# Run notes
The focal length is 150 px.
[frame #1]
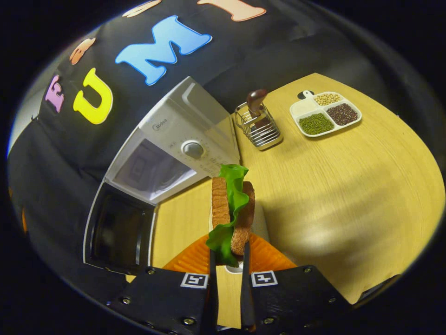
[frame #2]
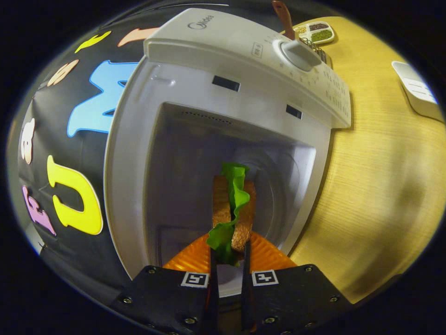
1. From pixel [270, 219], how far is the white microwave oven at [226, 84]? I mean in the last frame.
21.8 centimetres
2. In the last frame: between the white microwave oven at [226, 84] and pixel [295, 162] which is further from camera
That would be pixel [295, 162].
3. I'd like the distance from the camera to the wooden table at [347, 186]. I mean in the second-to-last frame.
Roughly 17.5 centimetres.
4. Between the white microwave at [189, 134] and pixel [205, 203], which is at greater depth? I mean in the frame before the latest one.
Pixel [205, 203] is further away.
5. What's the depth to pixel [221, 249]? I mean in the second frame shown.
About 9.9 centimetres from the camera.
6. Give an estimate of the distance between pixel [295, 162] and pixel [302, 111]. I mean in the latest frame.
Straight line: 8.3 centimetres.
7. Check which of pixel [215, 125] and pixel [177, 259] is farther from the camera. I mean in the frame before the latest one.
Pixel [215, 125] is the more distant one.
